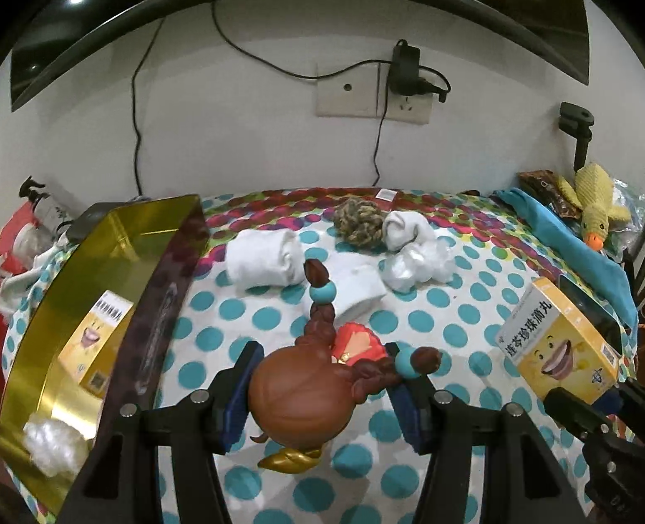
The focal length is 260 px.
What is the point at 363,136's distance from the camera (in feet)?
1.129

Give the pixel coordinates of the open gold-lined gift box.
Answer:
(68, 288)

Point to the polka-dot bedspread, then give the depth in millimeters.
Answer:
[463, 319], 203 millimeters

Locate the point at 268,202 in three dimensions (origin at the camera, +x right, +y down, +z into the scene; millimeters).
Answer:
(-77, -84, 352)

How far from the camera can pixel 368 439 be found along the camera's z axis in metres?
0.132

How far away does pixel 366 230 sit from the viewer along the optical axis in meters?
0.249

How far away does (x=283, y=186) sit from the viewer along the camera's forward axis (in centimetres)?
38.8

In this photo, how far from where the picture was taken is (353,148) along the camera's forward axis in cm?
35.7

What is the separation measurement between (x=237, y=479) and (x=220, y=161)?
1.275 ft

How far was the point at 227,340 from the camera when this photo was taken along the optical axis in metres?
0.188

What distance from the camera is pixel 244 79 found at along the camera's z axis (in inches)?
10.73

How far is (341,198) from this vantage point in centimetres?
36.3

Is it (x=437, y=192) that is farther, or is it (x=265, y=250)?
(x=437, y=192)

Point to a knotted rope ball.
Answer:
[359, 221]

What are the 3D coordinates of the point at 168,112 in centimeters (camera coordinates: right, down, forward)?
(-22.6, -22.7, 28.1)

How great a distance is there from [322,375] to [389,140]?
36.1 cm

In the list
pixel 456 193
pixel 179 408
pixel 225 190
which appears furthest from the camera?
pixel 456 193

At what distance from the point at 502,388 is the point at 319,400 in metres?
0.171

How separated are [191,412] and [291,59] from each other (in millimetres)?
374

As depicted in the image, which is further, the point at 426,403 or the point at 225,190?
the point at 225,190
